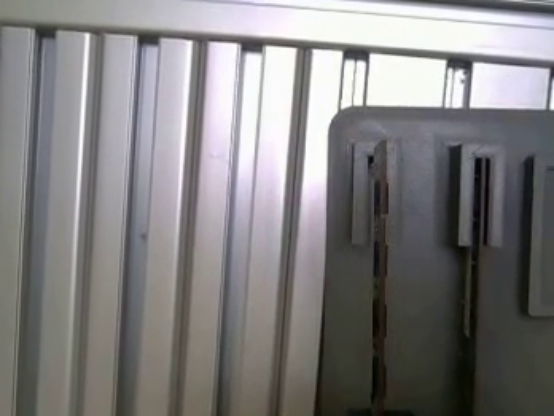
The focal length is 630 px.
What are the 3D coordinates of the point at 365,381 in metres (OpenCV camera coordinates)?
(0.034, 0.066, 0.235)

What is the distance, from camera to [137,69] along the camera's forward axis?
0.25 m

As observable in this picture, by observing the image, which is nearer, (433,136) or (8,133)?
(433,136)

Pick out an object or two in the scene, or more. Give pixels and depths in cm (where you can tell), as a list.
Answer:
- ribbed tabletop (110, 324): 25.0 cm
- ram (379, 292)

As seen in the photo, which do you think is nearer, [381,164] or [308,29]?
[381,164]

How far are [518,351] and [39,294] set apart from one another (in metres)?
0.19

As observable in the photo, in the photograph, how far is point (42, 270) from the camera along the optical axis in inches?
9.94

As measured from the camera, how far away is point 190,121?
24.6 cm

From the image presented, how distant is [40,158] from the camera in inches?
9.95

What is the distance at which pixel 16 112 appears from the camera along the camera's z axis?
25.2 cm

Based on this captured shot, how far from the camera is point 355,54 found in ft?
0.79

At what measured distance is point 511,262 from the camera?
22.6cm

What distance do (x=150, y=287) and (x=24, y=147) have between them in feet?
0.24

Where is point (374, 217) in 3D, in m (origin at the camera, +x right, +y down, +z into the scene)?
(0.034, 0.003, 0.218)

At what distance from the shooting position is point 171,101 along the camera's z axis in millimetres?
246

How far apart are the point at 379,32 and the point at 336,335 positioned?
116mm
